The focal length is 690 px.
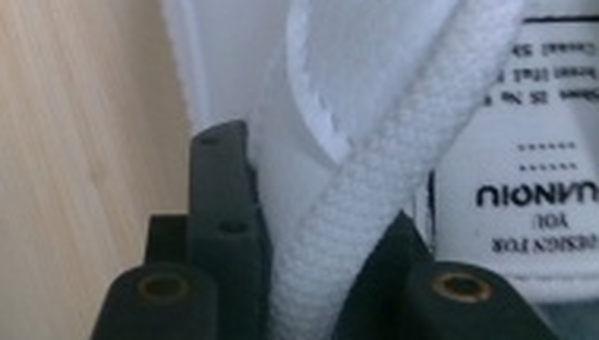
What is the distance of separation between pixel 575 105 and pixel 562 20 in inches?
0.74

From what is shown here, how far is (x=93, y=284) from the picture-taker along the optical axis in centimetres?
19.7

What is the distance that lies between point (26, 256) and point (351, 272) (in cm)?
14.1

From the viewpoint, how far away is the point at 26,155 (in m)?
0.195

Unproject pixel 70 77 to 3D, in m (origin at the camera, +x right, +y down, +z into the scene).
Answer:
(-0.069, -0.028, 0.200)

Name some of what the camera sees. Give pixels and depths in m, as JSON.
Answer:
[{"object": "white shoelace", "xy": [383, 152], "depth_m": 0.083}]

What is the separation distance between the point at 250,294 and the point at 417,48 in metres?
0.036

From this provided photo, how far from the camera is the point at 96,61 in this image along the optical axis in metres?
0.201

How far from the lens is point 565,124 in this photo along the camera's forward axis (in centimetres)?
15.6

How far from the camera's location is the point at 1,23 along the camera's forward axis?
196 mm

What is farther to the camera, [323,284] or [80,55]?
[80,55]

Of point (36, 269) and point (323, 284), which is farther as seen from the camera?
point (36, 269)

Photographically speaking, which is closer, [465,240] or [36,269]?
[465,240]

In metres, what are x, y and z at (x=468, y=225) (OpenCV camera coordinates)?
(0.036, 0.012, 0.156)

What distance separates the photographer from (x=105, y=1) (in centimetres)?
20.3

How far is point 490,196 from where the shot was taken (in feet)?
0.513

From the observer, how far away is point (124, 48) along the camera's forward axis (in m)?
0.204

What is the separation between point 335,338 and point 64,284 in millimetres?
133
